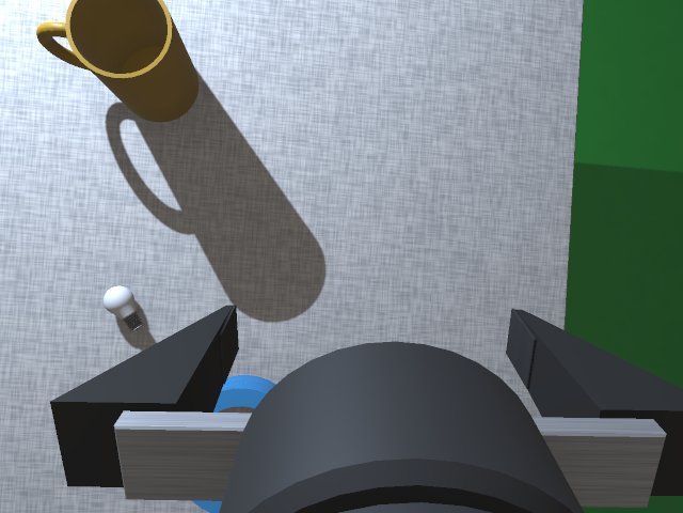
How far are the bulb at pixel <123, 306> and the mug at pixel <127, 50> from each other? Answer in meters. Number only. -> 0.220
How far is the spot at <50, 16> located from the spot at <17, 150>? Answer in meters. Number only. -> 0.121
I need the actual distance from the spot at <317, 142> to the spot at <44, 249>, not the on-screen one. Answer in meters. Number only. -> 0.260
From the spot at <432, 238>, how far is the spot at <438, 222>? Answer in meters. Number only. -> 0.016
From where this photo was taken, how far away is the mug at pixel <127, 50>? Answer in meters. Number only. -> 0.440
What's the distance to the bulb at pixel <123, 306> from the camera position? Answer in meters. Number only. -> 0.432
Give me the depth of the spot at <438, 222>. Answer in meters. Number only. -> 0.487
